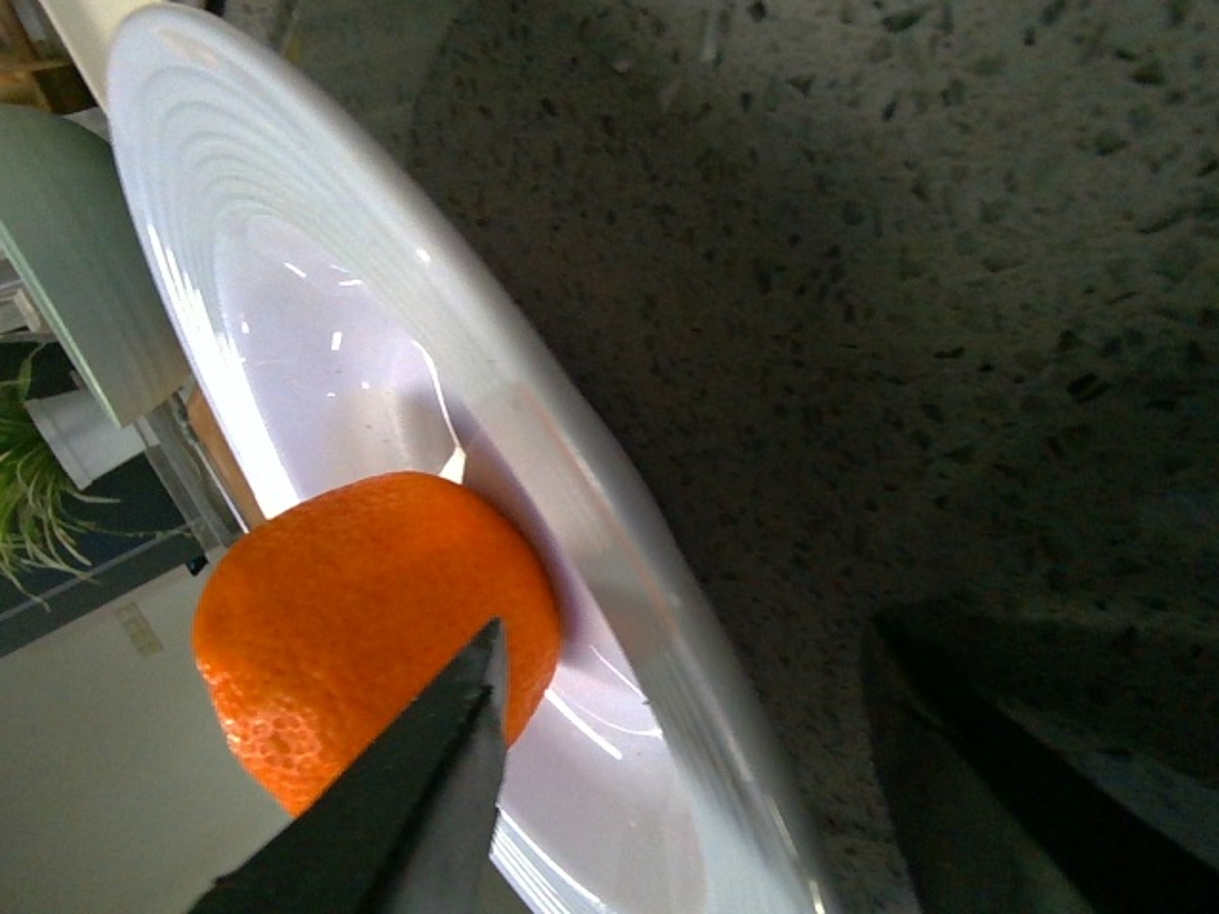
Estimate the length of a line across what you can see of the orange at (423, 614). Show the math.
Actual size ≈ 6.6 cm
Endpoints: (209, 688), (544, 573)
Size in pixels = √((544 - 209)² + (688 - 573)²) = 354 px
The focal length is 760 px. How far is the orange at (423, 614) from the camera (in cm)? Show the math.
Depth = focal length × actual size / size in pixels = 760 × 6.6 / 354 = 14.2 cm
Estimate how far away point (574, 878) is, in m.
0.180
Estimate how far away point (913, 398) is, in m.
0.079
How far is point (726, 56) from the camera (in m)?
0.077
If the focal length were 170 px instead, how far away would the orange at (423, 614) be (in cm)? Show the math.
Depth = focal length × actual size / size in pixels = 170 × 6.6 / 354 = 3.2 cm
